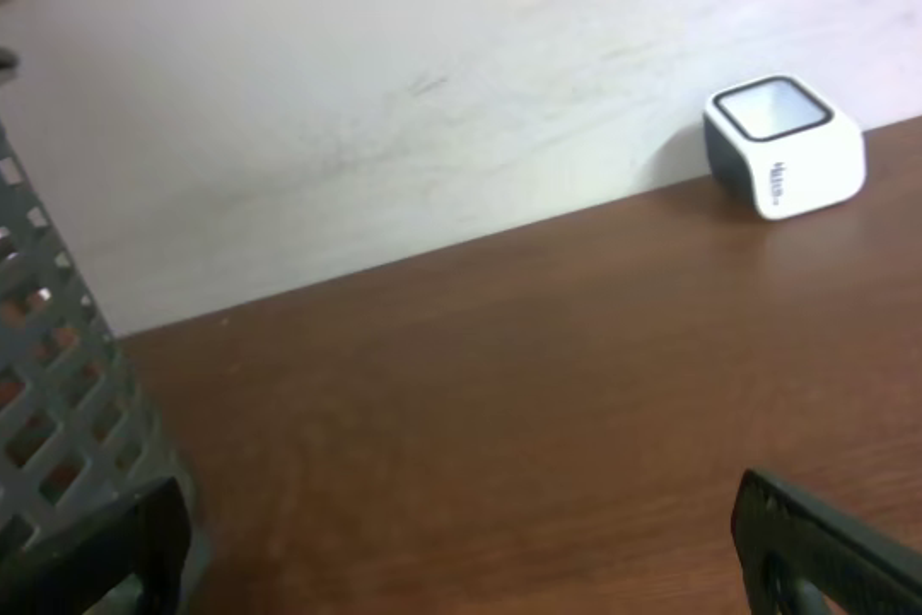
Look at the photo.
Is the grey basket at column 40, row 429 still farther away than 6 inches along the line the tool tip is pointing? No
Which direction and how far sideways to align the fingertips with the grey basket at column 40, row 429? Left 6.7 inches
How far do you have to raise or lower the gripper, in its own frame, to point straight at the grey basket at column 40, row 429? Down 2.7 inches
